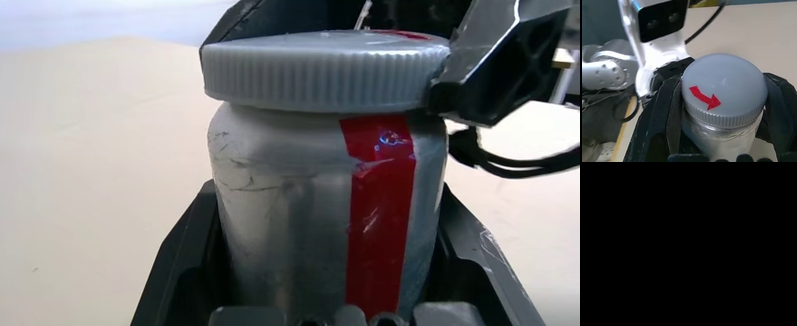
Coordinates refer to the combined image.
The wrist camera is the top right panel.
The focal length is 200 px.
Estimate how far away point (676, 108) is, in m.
0.10
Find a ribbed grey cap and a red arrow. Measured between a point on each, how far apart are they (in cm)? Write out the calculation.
Ribbed grey cap: at (724, 89), depth ≈ 11.0 cm
Red arrow: at (703, 95), depth ≈ 10.7 cm
Difference in the image plane ≈ 1.2 cm
Depth difference = 11.0 - 10.7 = 0.3 cm
Total distance = √(difference in the image plane² + depth difference²) = √(1.2² + 0.3²) = 1.2 cm
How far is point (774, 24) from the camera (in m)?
0.52
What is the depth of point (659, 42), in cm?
18.6
